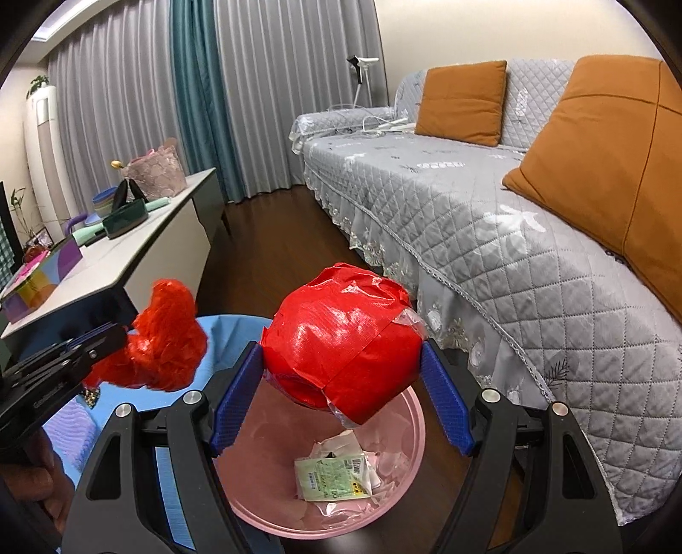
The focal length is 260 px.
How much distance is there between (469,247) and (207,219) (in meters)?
0.940

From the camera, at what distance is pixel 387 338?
106 mm

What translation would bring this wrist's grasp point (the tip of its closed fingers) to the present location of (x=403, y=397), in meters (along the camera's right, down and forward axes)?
(0.070, 0.098, 0.144)

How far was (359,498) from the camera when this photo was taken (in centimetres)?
33.5

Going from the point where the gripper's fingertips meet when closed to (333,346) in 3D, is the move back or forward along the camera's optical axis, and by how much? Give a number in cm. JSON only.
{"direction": "back", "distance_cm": 2.4}

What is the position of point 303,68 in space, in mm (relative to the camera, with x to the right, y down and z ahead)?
(-299, -1677, 1565)

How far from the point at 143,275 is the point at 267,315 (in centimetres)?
48.0

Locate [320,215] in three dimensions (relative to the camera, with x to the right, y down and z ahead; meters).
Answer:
(-0.115, -0.367, 1.466)

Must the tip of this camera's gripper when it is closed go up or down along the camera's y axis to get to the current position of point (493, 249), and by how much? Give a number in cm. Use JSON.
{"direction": "up", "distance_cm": 7.5}

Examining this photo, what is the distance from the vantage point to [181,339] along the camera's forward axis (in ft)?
0.574

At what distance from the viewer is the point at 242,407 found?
0.273 feet

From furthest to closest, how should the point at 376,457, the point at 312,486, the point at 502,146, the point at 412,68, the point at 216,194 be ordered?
the point at 412,68 → the point at 216,194 → the point at 502,146 → the point at 376,457 → the point at 312,486

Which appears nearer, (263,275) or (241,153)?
(263,275)

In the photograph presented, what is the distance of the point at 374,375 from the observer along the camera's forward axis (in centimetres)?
10.4

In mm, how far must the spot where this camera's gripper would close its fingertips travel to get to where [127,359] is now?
167

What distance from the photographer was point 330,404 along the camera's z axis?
0.331 ft

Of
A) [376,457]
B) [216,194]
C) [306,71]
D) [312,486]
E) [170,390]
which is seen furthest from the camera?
[306,71]

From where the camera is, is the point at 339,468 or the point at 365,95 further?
the point at 365,95

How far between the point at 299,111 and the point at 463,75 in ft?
4.559

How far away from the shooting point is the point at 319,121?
1.395 m

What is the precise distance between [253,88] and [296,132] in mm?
682

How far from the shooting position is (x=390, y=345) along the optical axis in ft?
0.348

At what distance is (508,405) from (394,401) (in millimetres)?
257

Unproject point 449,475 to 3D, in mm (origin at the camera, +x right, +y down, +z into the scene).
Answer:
(206, 372, 363)

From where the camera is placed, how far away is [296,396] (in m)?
0.109

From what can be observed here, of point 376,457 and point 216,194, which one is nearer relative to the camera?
point 376,457

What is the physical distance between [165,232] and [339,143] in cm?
85.8
